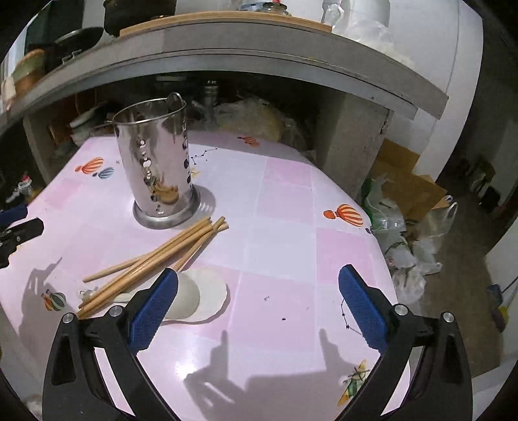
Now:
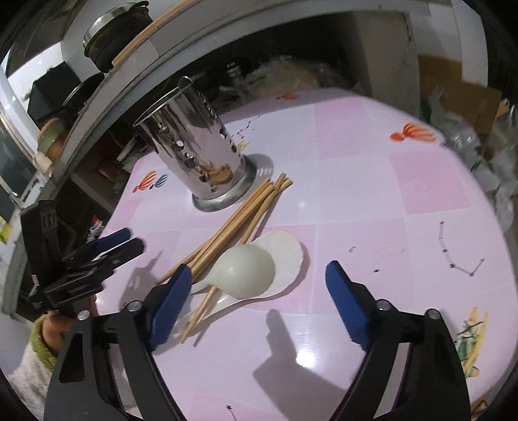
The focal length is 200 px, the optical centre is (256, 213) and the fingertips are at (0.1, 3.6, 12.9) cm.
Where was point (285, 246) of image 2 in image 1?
[212, 283]
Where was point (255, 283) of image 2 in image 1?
[182, 308]
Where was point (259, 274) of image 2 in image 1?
[187, 301]
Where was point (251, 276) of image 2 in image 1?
[180, 302]
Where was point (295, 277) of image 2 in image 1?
[217, 311]
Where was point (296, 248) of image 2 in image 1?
[222, 287]
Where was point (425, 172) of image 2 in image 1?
[343, 250]
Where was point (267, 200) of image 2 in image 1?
[203, 237]
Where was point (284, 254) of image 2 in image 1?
[210, 289]
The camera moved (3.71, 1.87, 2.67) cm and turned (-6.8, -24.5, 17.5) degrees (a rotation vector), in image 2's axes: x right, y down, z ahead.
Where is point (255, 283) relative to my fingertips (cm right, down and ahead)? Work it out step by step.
In image 1: (182, 308)
Lens distortion: too large to triangulate
Depth ≈ 18.3 cm
Right of the camera ≈ -0.1 cm
Down from the camera ≈ 6.7 cm
From the fingertips = (right, down, depth) - fingertips = (-0.1, 6.7, 18.3) - (0.1, 3.6, 12.9) = (-0.2, 3.1, 5.4) cm
Would the fingertips close on that exact spot? no
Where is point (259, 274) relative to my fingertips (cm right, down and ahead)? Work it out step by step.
In image 1: (187, 301)
Lens distortion: too large to triangulate
Depth ≈ 18.5 cm
Right of the camera ≈ 0.3 cm
Down from the camera ≈ 5.8 cm
From the fingertips = (right, down, depth) - fingertips = (0.3, 5.8, 18.5) - (0.1, 3.6, 12.9) = (0.2, 2.2, 5.6) cm
Would the fingertips close on that exact spot? no
